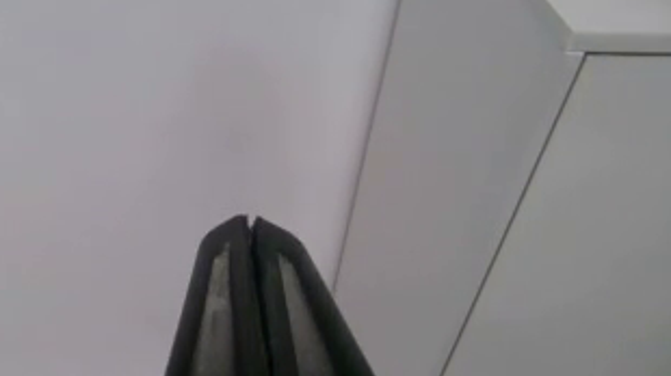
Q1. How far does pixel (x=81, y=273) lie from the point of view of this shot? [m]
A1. 0.877 m.

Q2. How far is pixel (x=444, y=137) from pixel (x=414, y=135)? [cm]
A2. 7.0 cm.

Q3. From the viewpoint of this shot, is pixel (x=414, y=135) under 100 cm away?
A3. Yep.

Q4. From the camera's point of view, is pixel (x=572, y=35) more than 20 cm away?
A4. Yep.

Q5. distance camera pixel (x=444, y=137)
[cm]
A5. 58.9 cm.

